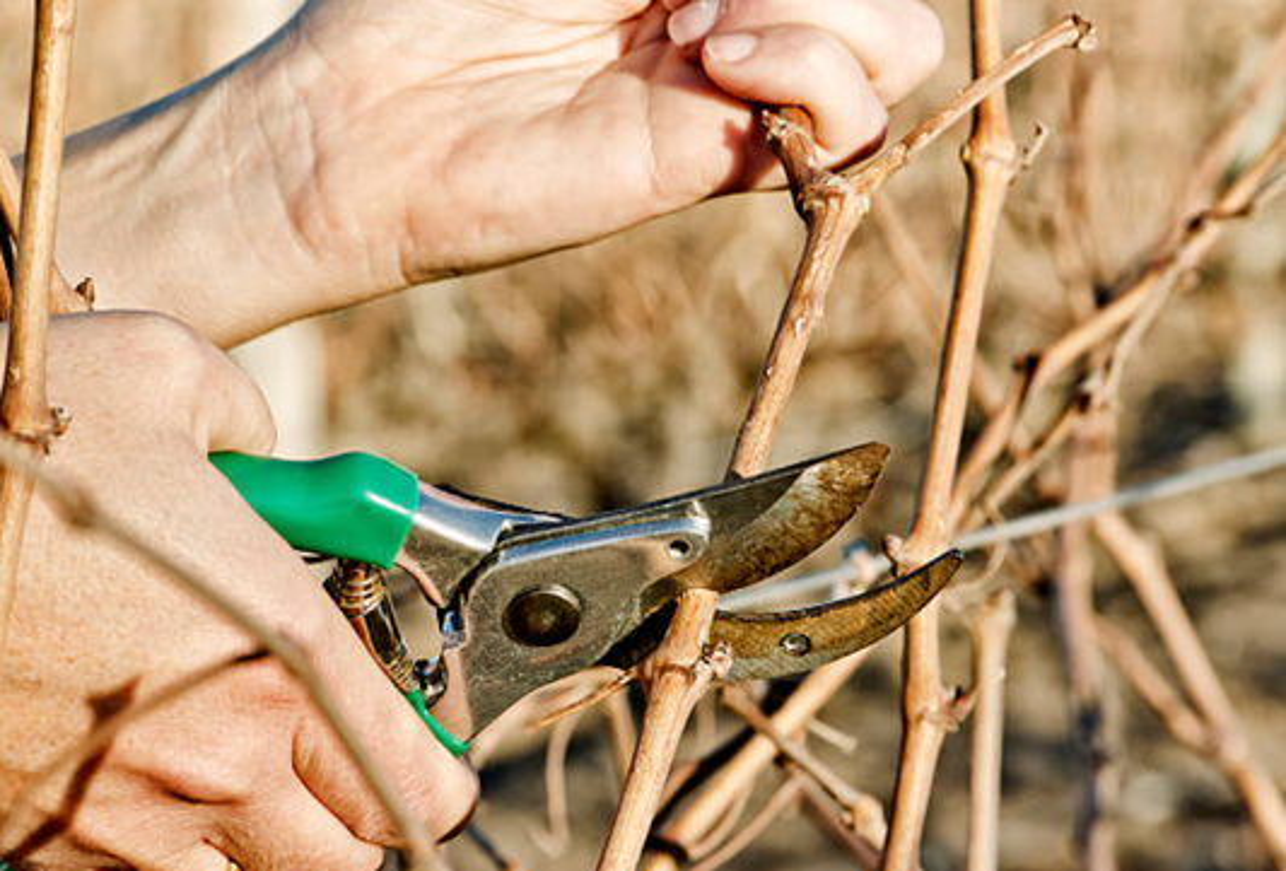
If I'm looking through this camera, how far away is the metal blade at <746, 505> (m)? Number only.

0.410

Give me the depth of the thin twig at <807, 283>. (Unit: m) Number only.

0.407

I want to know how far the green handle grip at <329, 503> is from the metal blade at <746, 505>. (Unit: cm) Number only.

7.9

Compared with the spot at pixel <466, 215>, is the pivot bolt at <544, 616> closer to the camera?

Yes.

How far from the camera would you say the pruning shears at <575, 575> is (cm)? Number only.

43.2

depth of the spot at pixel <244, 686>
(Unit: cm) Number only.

38.2

